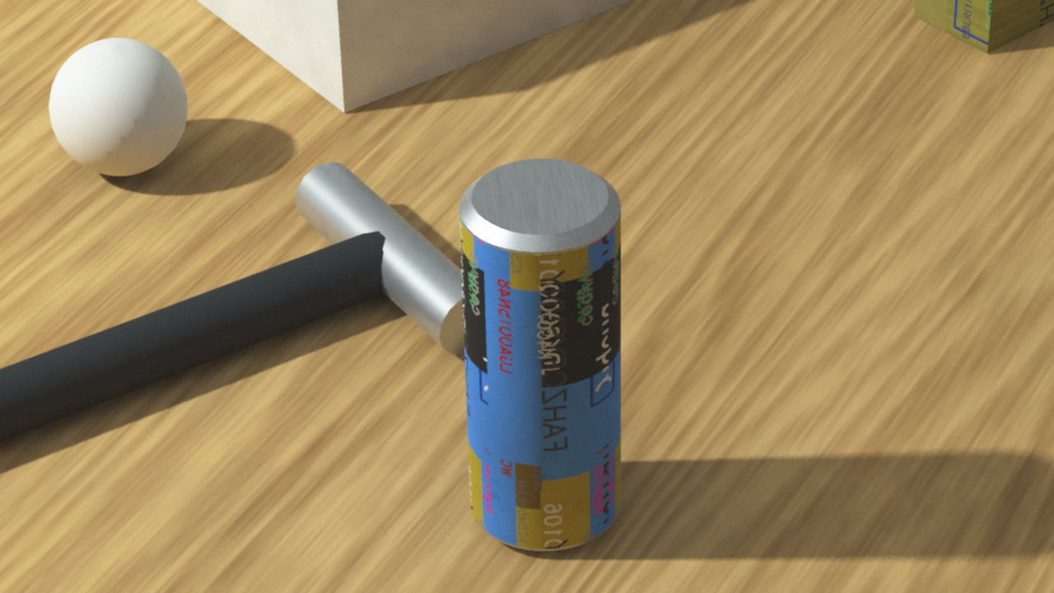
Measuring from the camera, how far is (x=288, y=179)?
3.983 feet

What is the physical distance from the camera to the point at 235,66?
1288 millimetres

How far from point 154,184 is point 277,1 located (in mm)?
108

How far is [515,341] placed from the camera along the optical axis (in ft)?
3.16

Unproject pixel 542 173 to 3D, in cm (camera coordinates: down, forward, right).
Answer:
(-4.1, 97.0, 0.5)

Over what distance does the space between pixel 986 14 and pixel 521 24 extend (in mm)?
203

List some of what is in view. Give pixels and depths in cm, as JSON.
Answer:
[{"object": "ball", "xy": [118, 106], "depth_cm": 118.0}, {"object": "hammer", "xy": [252, 307], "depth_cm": 110.4}]

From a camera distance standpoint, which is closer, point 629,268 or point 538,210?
point 538,210

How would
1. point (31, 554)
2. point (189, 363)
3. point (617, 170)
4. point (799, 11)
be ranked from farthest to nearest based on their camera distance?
1. point (799, 11)
2. point (617, 170)
3. point (189, 363)
4. point (31, 554)

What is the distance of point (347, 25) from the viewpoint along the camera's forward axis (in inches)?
48.50

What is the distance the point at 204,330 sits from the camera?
109.5 cm

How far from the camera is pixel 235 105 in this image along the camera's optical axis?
1.26 m

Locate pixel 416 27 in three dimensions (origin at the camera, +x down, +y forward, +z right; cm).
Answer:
(-11.5, 125.6, -4.7)

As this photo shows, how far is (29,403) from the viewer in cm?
106.3

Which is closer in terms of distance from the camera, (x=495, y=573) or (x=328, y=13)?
(x=495, y=573)

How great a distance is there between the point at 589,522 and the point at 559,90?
0.30 metres

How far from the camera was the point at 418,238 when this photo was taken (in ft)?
3.71

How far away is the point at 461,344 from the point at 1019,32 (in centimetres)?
33.2
